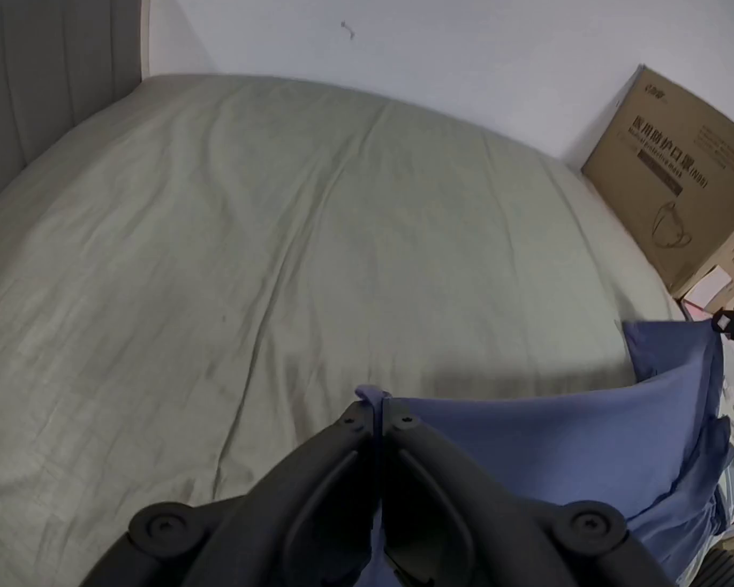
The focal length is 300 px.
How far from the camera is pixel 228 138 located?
417mm

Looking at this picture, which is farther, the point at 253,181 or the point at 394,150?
the point at 394,150

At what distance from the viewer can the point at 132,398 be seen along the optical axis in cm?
18.0

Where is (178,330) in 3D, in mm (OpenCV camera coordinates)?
(-158, 33, 224)

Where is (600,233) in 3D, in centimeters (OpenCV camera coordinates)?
(55.3, -13.7, 57.2)

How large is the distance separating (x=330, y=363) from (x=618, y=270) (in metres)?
0.607

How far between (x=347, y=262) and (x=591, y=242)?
1.758 feet

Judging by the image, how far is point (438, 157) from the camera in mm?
537

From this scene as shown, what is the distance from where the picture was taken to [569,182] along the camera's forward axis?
2.398ft

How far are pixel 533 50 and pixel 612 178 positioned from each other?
498 millimetres

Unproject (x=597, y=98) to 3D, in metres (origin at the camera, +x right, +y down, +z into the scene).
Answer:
(0.765, -0.640, 0.676)

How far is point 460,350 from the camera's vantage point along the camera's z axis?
0.919ft

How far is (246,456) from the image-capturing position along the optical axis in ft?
0.605

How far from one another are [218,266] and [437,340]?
221 mm

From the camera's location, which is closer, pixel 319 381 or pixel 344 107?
pixel 319 381

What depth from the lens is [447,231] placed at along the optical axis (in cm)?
39.0

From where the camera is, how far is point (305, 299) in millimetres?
273

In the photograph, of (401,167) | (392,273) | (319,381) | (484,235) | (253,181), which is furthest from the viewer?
(401,167)

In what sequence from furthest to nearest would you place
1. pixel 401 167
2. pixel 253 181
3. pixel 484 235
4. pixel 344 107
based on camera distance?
pixel 344 107 > pixel 401 167 > pixel 484 235 > pixel 253 181

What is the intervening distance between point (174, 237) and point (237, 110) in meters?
0.369

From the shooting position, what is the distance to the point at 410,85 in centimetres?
71.4

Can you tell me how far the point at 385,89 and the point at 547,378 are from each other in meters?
0.808

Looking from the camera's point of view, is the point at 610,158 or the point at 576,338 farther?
the point at 610,158
